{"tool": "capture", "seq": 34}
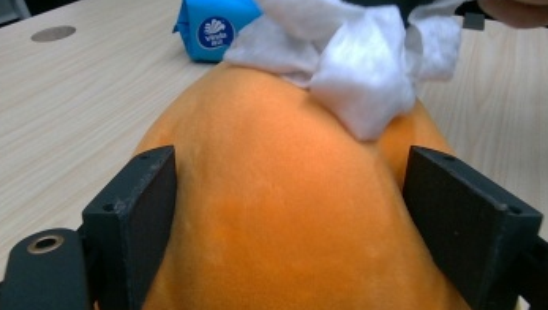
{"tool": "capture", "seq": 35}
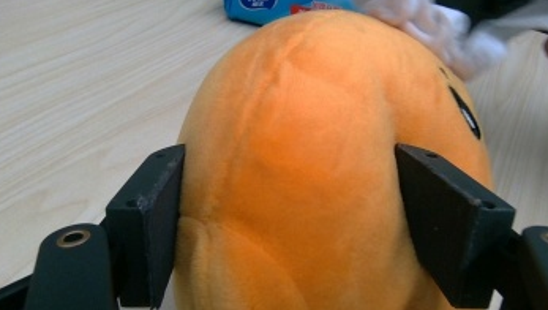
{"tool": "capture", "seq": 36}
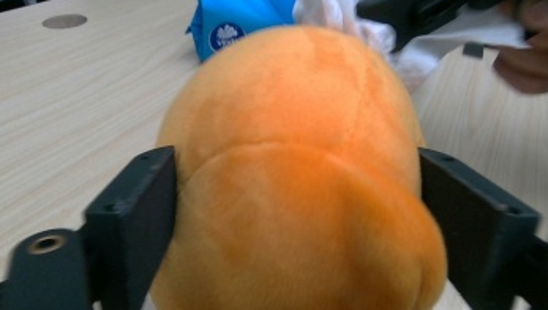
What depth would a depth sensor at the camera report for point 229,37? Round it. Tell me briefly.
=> Approximately 0.31 m.
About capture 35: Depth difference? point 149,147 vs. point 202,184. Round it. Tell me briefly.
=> 0.12 m.
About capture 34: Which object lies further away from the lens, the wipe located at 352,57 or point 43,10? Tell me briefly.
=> Point 43,10 is farther.
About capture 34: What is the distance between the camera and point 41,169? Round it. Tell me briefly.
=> 0.22 m.
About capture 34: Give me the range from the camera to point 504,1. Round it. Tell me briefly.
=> Depth: 0.16 m.
